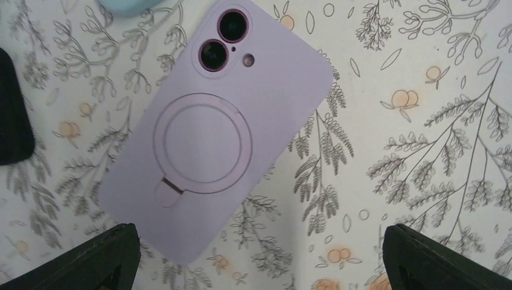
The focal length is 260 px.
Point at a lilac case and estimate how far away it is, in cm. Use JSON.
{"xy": [224, 117], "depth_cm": 15.4}
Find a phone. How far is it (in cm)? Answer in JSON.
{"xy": [16, 135], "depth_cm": 16.7}
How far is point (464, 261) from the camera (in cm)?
6.4
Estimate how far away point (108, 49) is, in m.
0.155
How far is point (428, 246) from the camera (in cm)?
7.2
